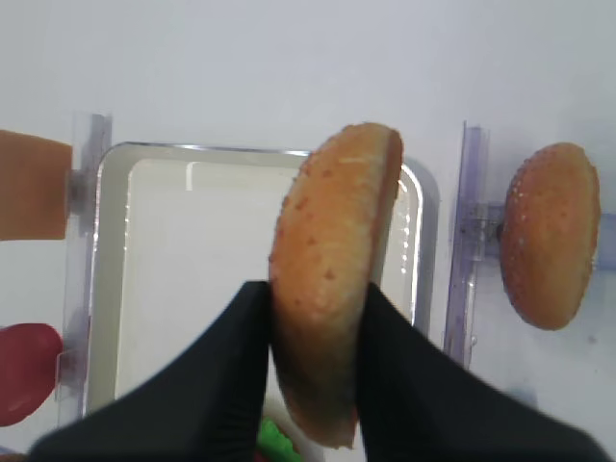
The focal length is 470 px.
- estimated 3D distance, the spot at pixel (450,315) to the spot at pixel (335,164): 22.3 cm.
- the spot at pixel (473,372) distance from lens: 30.5 cm.
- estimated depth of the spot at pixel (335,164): 11.7 cm.
